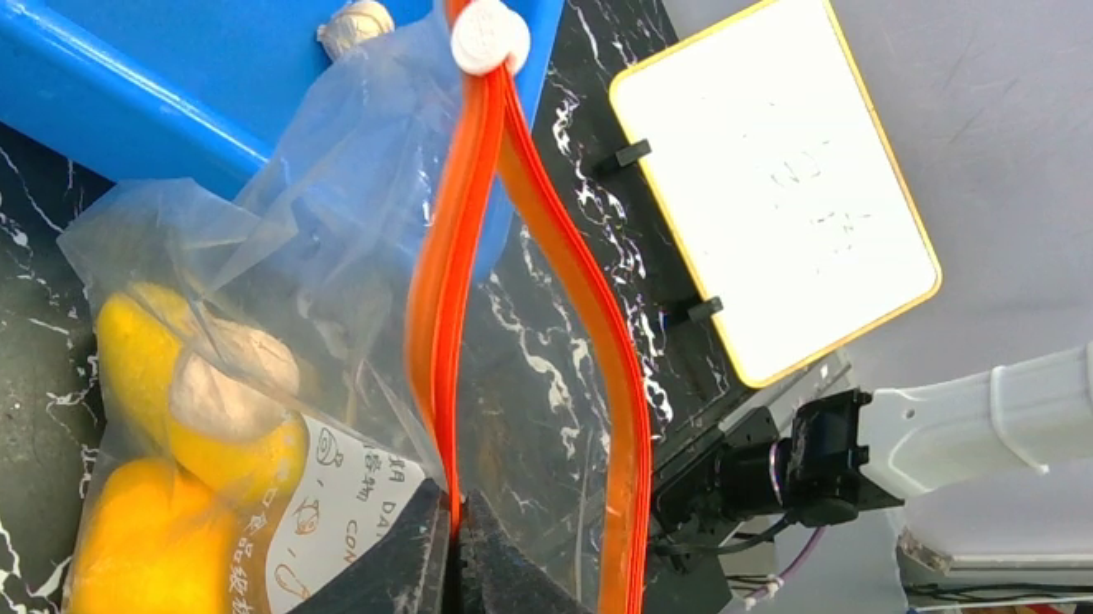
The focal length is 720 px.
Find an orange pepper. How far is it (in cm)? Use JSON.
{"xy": [147, 570], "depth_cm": 27.7}
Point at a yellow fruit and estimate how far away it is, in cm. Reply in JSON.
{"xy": [132, 337], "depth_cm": 29.6}
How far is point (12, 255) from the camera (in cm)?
33.4
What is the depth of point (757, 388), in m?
0.684
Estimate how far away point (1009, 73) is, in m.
0.591
